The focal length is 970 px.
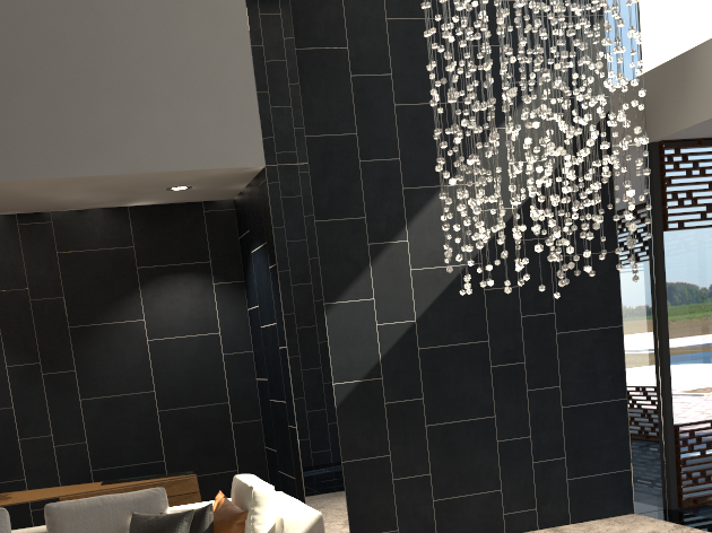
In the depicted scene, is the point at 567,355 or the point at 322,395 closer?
the point at 322,395

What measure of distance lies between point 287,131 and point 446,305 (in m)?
1.62

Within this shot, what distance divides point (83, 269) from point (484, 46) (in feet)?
11.4

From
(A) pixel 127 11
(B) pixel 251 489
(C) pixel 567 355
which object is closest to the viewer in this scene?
(B) pixel 251 489

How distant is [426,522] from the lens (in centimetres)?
697

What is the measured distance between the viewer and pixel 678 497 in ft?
24.6

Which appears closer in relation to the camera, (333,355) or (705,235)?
(333,355)

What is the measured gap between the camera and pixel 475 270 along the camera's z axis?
7269 millimetres

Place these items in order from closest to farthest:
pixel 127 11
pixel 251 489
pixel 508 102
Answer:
pixel 251 489
pixel 508 102
pixel 127 11

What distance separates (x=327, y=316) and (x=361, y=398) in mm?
617

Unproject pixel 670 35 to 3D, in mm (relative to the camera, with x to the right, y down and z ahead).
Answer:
(2346, -1659, 7891)

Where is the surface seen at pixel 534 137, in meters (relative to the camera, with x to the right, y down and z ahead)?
(1.29, -0.90, 7.50)

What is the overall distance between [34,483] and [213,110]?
3141 millimetres

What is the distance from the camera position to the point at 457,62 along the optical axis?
7379mm

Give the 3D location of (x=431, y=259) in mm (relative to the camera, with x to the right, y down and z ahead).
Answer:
(537, -40, 7183)

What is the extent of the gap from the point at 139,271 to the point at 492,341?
9.22 ft

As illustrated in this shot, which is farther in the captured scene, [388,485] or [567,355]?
[567,355]

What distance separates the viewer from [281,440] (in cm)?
730

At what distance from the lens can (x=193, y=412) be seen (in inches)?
309

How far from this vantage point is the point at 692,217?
7.82m

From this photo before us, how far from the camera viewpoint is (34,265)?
7.65m

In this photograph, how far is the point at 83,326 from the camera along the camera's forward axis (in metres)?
7.70

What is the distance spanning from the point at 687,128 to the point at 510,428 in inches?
95.7
